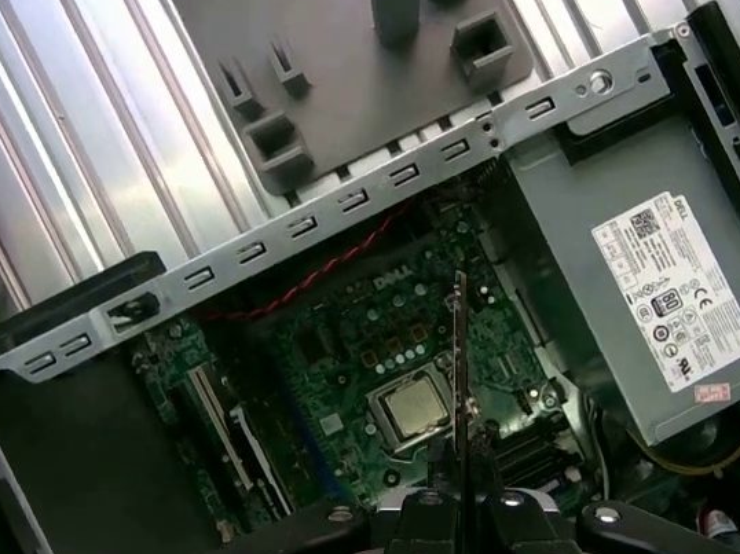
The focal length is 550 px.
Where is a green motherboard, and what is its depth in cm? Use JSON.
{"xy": [292, 407], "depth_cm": 35.4}
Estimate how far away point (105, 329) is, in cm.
20.7
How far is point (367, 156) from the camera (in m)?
0.381
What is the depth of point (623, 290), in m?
0.228
